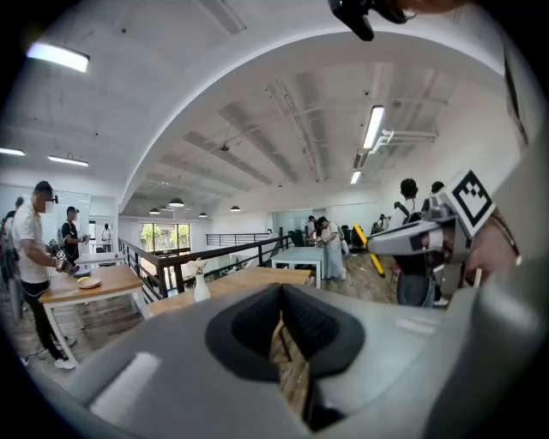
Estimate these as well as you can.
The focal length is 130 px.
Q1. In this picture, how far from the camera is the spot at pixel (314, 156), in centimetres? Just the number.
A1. 375

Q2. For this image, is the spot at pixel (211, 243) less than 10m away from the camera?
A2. yes

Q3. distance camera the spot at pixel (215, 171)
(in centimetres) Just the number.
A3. 499

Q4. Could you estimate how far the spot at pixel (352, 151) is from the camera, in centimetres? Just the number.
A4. 342

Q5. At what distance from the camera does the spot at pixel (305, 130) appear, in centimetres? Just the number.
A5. 263

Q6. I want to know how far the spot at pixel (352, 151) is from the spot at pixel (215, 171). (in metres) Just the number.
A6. 5.19

